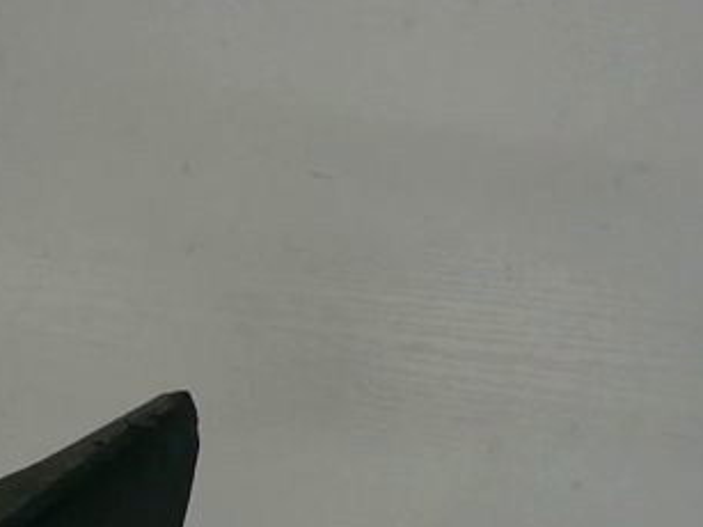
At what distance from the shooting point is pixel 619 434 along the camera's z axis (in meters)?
0.38

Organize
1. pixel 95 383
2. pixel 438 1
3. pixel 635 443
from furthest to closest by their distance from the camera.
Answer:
pixel 438 1 → pixel 95 383 → pixel 635 443

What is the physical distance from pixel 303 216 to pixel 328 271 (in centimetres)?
2.9

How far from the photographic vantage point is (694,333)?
15.37 inches

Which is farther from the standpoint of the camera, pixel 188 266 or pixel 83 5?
pixel 83 5

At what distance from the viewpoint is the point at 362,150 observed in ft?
1.39

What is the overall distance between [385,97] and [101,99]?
13.3 centimetres

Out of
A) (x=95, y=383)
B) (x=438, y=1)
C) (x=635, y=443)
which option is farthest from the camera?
(x=438, y=1)

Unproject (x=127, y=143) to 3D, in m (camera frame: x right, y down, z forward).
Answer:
(-0.102, -0.055, 0.434)

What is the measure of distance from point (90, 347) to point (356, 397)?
0.389 feet

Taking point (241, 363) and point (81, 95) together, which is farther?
point (81, 95)

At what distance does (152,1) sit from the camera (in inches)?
17.76

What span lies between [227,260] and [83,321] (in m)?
0.07

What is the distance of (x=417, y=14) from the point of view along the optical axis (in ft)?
1.44

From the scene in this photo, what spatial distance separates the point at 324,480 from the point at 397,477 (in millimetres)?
31

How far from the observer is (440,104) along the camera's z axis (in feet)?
1.40

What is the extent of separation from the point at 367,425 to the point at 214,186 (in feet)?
0.43

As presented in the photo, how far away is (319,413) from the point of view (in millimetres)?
396

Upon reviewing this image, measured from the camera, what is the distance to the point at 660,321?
0.39 metres

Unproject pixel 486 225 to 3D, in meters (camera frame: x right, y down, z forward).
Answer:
(0.062, -0.017, 0.411)

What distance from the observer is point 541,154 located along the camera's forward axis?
0.42m

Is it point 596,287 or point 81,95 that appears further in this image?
point 81,95

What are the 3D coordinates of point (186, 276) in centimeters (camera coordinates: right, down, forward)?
(-7.2, 0.6, 41.6)
